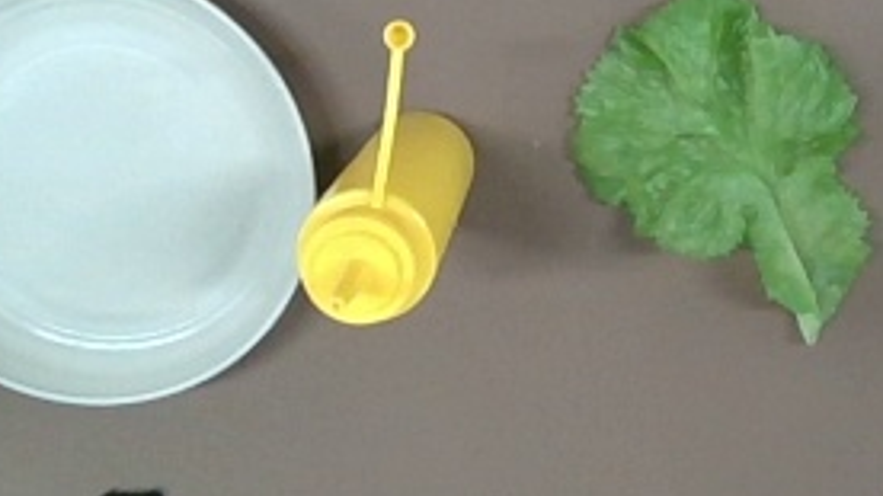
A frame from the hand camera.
Q: the lettuce leaf how wide
a: 5.6 inches
b: 8.8 inches
A: a
Q: Compare the depth of the yellow squeeze bottle and the lettuce leaf; which is closer to the camera?
a: the lettuce leaf
b: the yellow squeeze bottle
A: b
